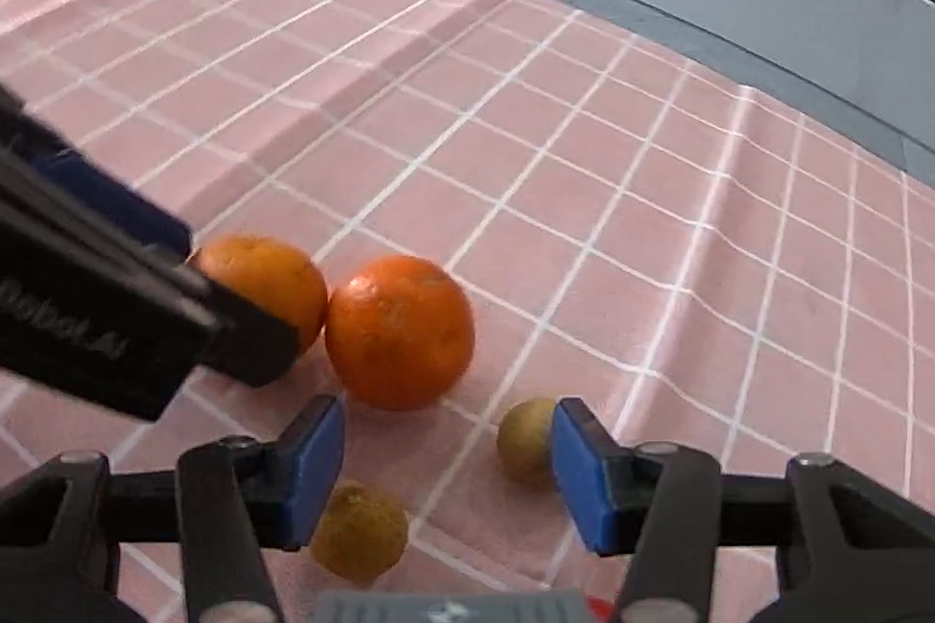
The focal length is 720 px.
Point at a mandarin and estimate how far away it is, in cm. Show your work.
Pixel: (401, 321)
Endpoints: (341, 381), (459, 286)
Apparent size = sqrt((459 - 341)^2 + (381 - 286)^2) = 151 px
Actual size ≈ 4.1 cm
Distance = focal length * actual size / apparent size = 720 * 4.1 / 151 = 19.5 cm
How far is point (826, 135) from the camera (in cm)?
38.3
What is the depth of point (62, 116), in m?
0.269
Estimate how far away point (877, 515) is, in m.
0.075
